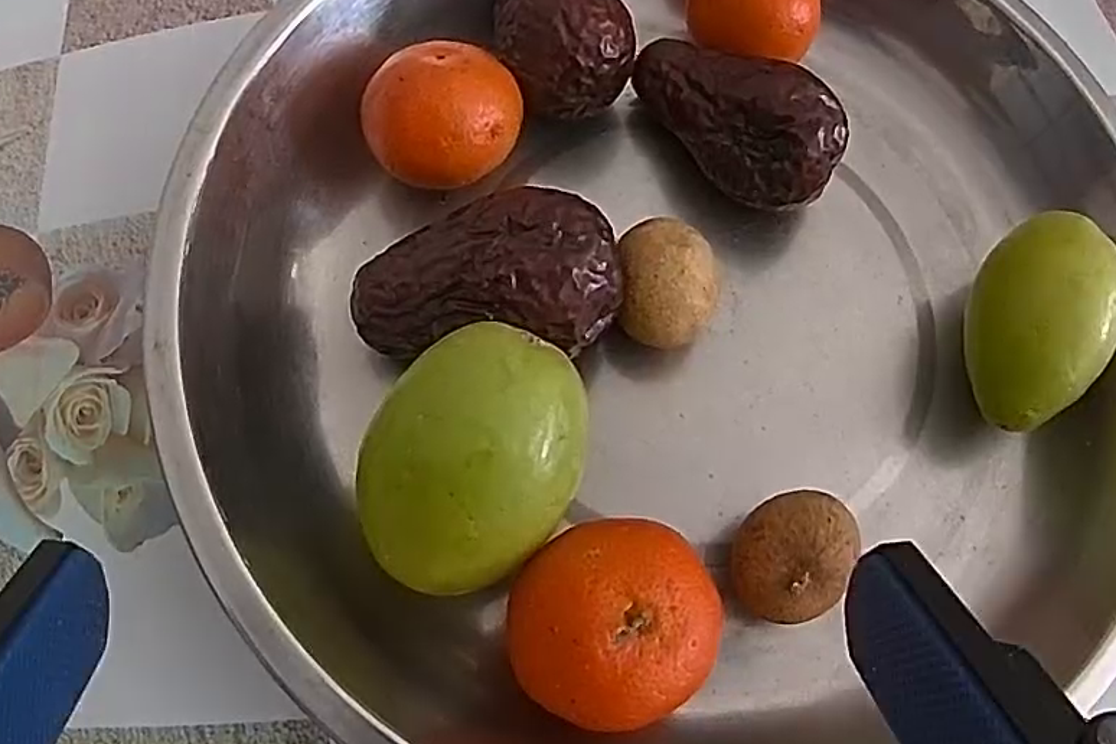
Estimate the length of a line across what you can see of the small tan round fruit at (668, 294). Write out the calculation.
Actual size: about 2.8 cm
Edges: (668, 352), (670, 217)
Size in pixels = sqrt((670 - 668)^2 + (352 - 217)^2) = 135 px
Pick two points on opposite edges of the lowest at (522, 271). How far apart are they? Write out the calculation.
Actual size: about 5.5 cm
Edges: (355, 277), (620, 268)
Size in pixels = sqrt((620 - 355)^2 + (277 - 268)^2) = 265 px
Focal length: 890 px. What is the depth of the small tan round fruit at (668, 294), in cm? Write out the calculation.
Distance = focal length * actual size / size in pixels = 890 * 2.8 / 135 = 18.5 cm
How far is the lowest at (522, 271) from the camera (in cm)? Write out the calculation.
Distance = focal length * actual size / size in pixels = 890 * 5.5 / 265 = 18.5 cm
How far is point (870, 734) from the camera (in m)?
0.147
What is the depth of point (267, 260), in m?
0.193
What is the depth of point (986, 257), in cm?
18.2
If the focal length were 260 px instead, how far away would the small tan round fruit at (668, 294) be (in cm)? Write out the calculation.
Distance = focal length * actual size / size in pixels = 260 * 2.8 / 135 = 5.4 cm
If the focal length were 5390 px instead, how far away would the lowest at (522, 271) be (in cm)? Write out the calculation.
Distance = focal length * actual size / size in pixels = 5390 * 5.5 / 265 = 111.9 cm
